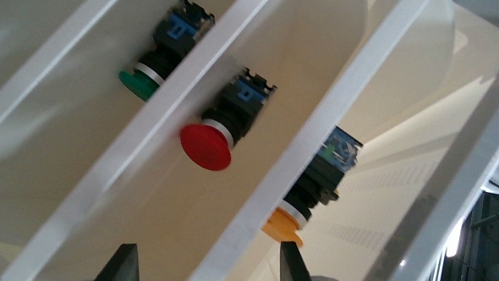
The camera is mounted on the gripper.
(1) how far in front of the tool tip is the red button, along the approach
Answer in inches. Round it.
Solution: 2
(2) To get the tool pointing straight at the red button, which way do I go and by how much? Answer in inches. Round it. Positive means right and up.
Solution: (0, 2)
